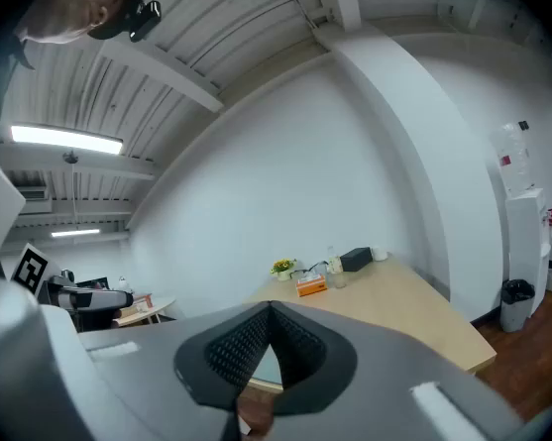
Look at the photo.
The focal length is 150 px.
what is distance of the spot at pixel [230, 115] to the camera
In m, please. 1.49 meters.
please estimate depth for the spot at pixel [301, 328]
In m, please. 0.07 meters.
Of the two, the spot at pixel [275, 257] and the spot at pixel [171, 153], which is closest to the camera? The spot at pixel [275, 257].
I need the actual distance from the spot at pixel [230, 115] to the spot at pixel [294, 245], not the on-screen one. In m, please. 1.60 meters.
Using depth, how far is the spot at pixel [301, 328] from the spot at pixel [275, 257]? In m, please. 1.30 meters.
